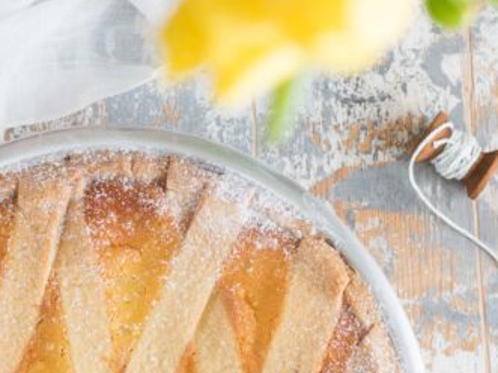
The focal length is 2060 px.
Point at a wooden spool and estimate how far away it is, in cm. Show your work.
Pixel: (476, 167)
Edge pixels: (425, 131), (491, 176)
Size in the image = sqrt((491 - 425)^2 + (176 - 131)^2) = 80 px
Actual size: about 3.4 cm
Distance = focal length * actual size / size in the image = 2060 * 3.4 / 80 = 87.5 cm
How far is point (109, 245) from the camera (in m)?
0.827
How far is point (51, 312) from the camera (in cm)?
82.3
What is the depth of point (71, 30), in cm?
86.2
